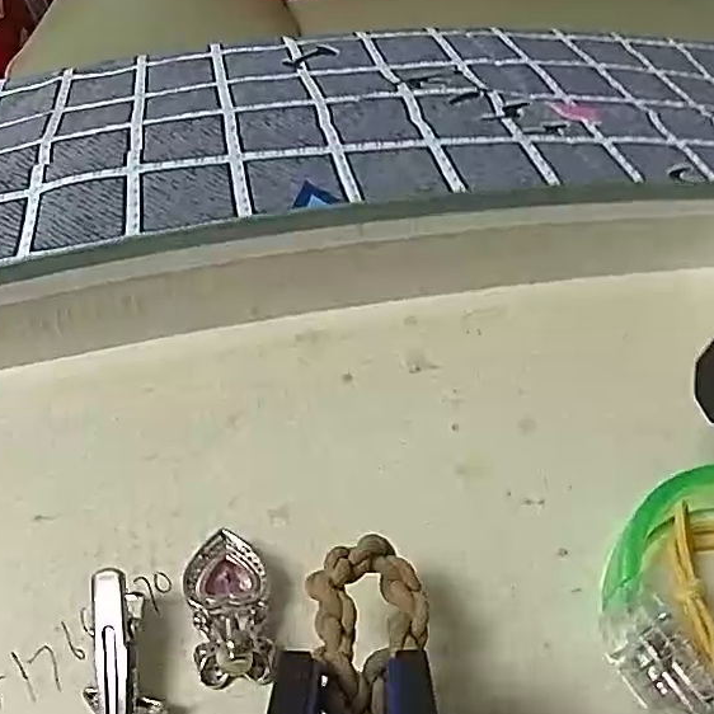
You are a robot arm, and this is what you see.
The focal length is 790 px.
the silver hair clip at [224, 582] depth estimate:
6.2 inches
the silver hair clip at [224, 582] span:
1.2 inches
width of the silver hair clip at [224, 582] in scene:
0.6 inches
